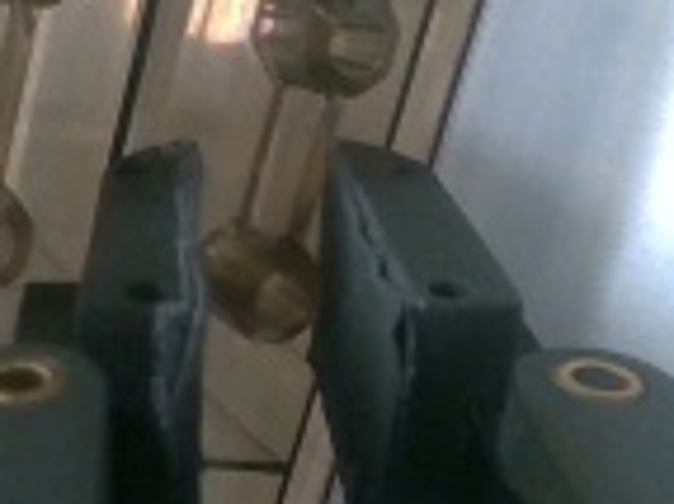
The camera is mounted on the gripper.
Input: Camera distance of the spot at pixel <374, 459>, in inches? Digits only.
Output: 3.2
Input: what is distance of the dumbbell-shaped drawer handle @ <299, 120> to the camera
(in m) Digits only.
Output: 0.098
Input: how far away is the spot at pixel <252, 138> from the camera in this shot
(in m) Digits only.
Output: 0.097
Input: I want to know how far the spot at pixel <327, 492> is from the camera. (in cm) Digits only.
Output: 12.1
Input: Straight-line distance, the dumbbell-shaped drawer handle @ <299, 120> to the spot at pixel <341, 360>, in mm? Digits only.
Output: 24
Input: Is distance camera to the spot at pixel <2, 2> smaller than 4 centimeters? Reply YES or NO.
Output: NO
